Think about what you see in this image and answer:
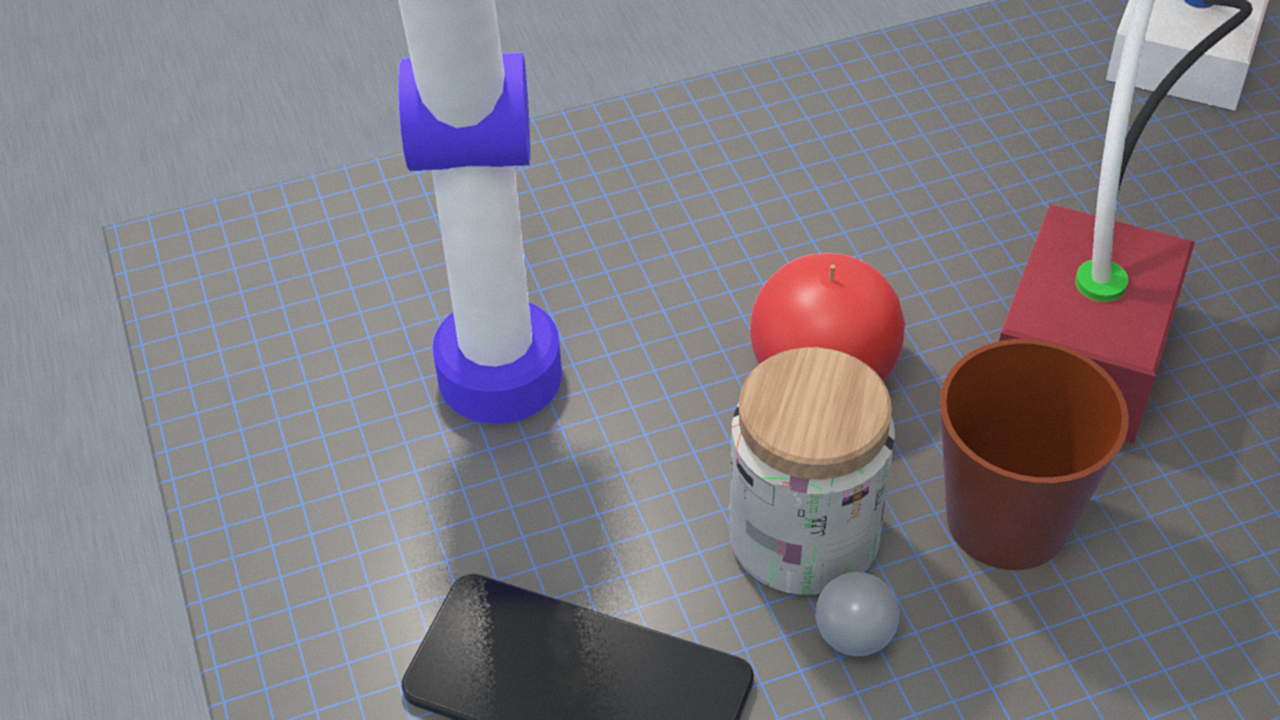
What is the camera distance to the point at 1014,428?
0.88 metres

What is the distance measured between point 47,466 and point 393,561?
4.020 feet

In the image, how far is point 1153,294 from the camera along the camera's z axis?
907 mm

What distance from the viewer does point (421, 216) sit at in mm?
1043

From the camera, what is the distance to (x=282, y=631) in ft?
2.80

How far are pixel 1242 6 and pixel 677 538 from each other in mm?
455

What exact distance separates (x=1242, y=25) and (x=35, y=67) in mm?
1848

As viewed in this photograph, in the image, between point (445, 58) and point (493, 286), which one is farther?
point (493, 286)

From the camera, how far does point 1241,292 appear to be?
0.99 meters

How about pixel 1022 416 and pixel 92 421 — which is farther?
pixel 92 421

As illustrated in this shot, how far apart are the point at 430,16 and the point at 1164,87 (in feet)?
1.35

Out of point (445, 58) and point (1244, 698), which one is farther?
point (1244, 698)

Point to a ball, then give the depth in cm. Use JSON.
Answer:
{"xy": [857, 614], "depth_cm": 80.9}

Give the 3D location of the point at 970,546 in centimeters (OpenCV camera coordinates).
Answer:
(16.6, 9.3, 86.5)

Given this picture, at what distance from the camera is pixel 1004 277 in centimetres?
99.9

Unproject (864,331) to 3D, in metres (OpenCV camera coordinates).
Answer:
(0.115, -0.015, 0.887)

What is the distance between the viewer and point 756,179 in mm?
1058

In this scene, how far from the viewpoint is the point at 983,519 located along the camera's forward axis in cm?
83.5

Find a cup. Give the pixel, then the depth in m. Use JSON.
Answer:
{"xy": [1026, 434], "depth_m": 0.883}
